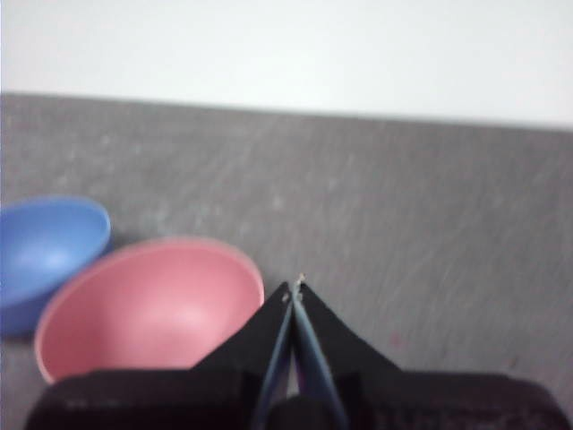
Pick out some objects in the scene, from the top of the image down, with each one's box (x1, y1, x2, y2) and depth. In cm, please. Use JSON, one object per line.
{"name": "blue bowl", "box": [0, 196, 111, 335], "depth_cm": 40.3}
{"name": "pink bowl", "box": [35, 238, 264, 383], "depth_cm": 34.4}

